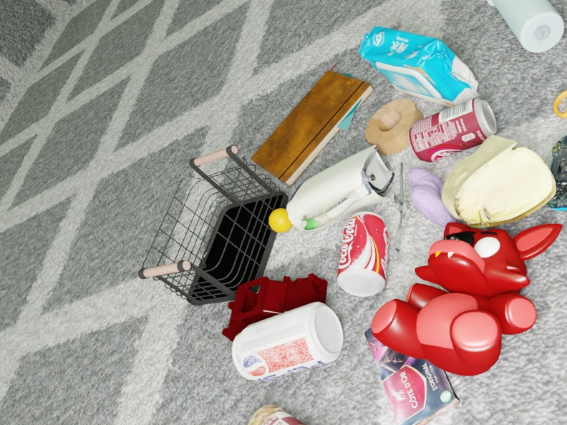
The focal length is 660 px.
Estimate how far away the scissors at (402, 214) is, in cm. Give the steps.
Edge pixels: (402, 161), (399, 256)
Real span parallel to the image plane: about 12.7 cm
Span in the image = sqrt((402 - 399)^2 + (256 - 161)^2) = 95 px
Distance from the camera = focal length * real span / span in the image = 660 * 12.7 / 95 = 88.2 cm
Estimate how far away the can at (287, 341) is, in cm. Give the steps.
Edge pixels: (232, 357), (342, 326)
Real span parallel to the image plane: about 15.0 cm
Span in the image = sqrt((342 - 232)^2 + (357 - 326)^2) = 114 px
Distance from the camera = focal length * real span / span in the image = 660 * 15.0 / 114 = 86.8 cm
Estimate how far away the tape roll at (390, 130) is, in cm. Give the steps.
Edge pixels: (411, 100), (370, 143)
Real span parallel to the image plane: about 9.5 cm
Span in the image = sqrt((411 - 370)^2 + (143 - 100)^2) = 59 px
Distance from the camera = focal length * real span / span in the image = 660 * 9.5 / 59 = 106.3 cm
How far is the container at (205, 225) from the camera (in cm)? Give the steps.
Edge pixels: (236, 146), (171, 290)
Real span parallel to the image plane: about 26.2 cm
Span in the image = sqrt((236 - 171)^2 + (290 - 146)^2) = 158 px
Distance from the camera = focal length * real span / span in the image = 660 * 26.2 / 158 = 109.4 cm
